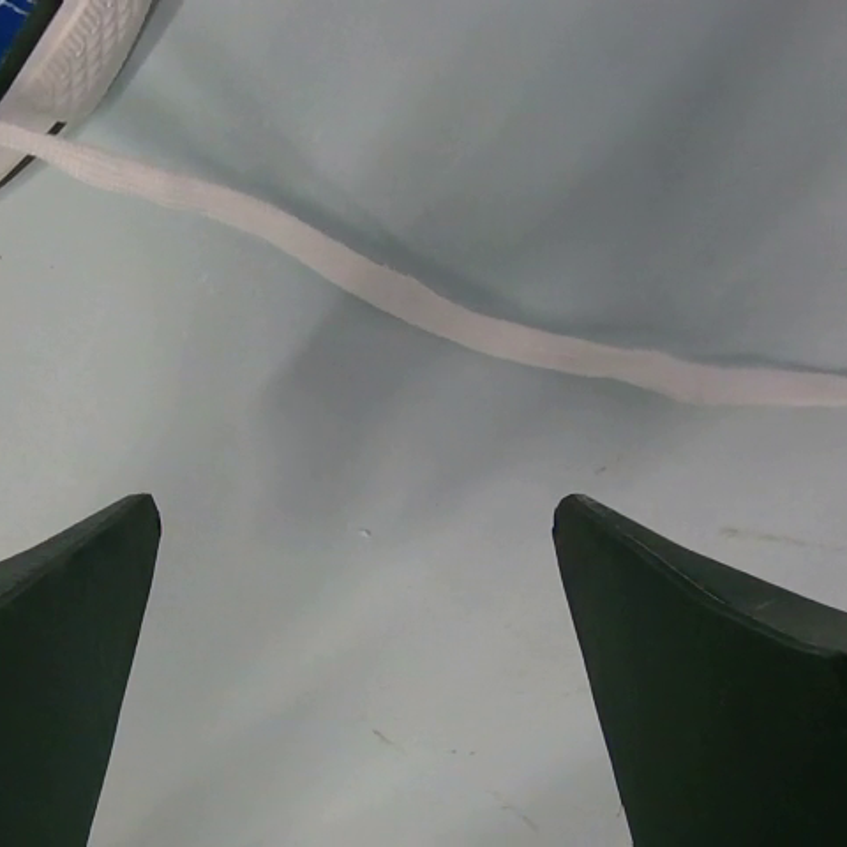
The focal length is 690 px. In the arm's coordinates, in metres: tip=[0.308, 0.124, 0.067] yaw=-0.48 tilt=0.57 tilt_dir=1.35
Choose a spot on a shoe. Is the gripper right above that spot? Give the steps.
Shoe: pixel (36, 62)
Going straight down, the gripper lands at: (384, 427)
Error right in the image ≈ -0.074 m
Error up in the image ≈ 0.092 m
Image right, in the arm's axes = (cos(yaw), sin(yaw)) = (cos(-0.48), sin(-0.48)) = (0.887, -0.462)
Image up, in the arm's axes = (-sin(yaw), cos(yaw)) = (0.462, 0.887)
Move = error right × image right + error up × image up = -0.074 × (0.887, -0.462) + 0.092 × (0.462, 0.887) = (-0.023, 0.116) m
Target = tip + move = (0.308, 0.124) + (-0.023, 0.116) = (0.285, 0.240) m
Distance to move = √((-0.023)² + 0.116²) = 0.118 m
Lined up (within 0.02 m)? 0.118 ≥ 0.02, so no
